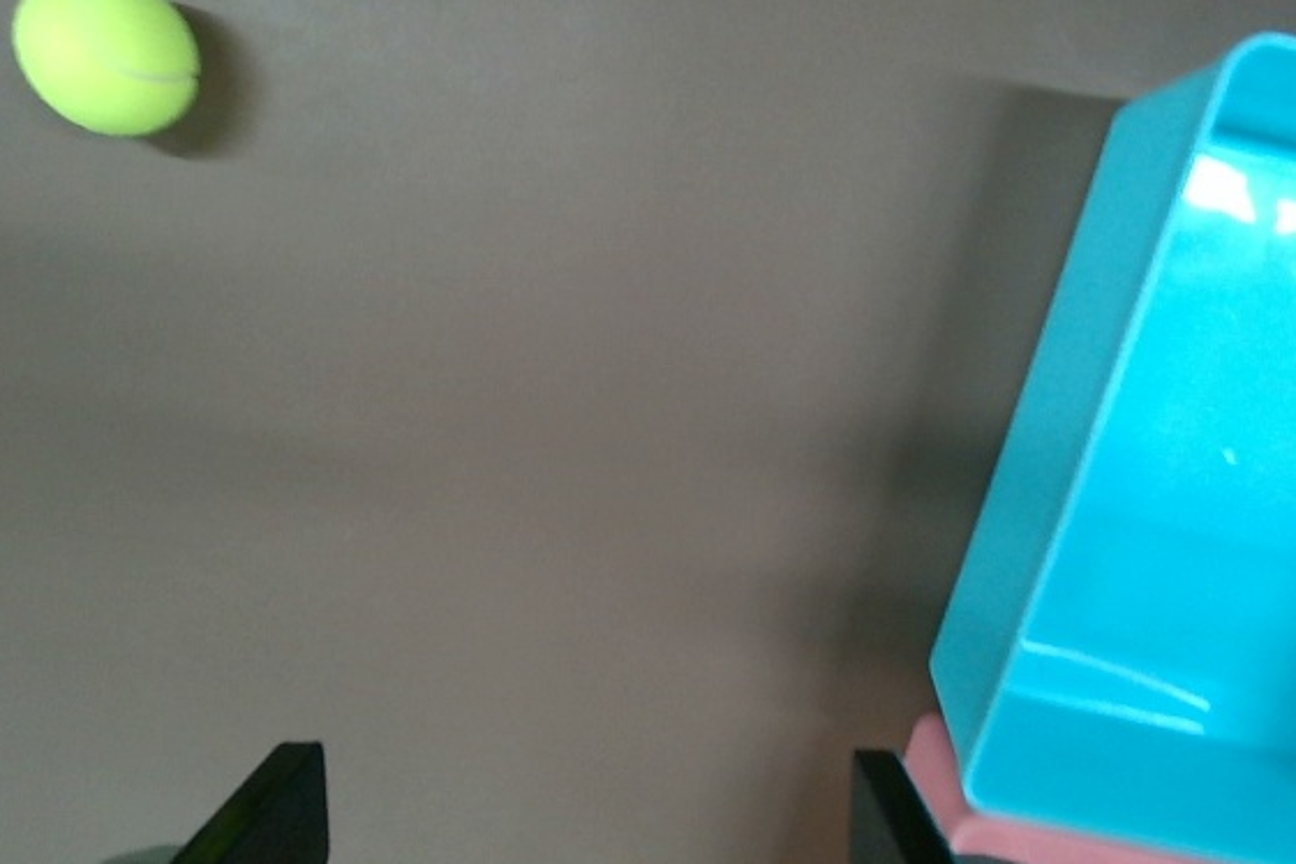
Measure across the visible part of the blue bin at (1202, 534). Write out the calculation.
Actual size ≈ 32.3 cm
Opposite edges: (1159, 93), (1159, 846)
Apparent size = 846 − 93 = 753 px
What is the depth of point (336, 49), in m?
0.409
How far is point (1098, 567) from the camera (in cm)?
46.4
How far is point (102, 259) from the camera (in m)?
0.437
